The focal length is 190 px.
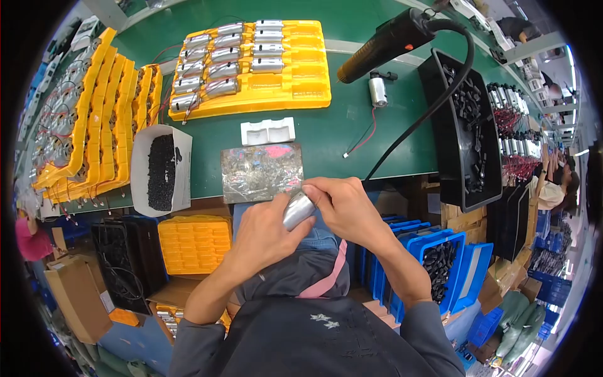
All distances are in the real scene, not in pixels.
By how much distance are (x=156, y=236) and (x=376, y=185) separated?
131.9 cm

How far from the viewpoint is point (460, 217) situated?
0.74m

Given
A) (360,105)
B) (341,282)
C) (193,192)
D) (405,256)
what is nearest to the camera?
(405,256)

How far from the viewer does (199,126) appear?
31.9cm

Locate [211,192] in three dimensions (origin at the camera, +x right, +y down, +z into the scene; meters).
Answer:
(-0.180, 0.008, 0.329)

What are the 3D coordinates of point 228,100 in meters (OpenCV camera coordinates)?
(-0.149, -0.165, 0.313)

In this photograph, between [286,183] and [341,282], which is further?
[341,282]

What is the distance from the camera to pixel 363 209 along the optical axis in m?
0.23

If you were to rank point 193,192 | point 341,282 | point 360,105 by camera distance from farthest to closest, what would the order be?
point 341,282, point 360,105, point 193,192

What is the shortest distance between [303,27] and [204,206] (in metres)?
0.85

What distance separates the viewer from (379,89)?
13.44 inches

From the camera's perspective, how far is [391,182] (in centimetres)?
117.4

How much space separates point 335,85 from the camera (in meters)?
0.36

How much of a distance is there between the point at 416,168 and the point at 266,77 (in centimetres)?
38.6

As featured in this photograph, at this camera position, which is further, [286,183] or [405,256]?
[286,183]

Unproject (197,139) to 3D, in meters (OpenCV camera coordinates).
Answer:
(-0.214, -0.094, 0.320)

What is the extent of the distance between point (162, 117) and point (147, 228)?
0.58 meters

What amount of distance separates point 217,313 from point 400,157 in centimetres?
48.3

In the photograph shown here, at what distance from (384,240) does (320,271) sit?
25.6 cm

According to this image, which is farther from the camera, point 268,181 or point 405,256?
point 268,181

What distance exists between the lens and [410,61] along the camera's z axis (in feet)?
1.24

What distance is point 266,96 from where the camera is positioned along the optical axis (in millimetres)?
321

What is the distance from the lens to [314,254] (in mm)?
451
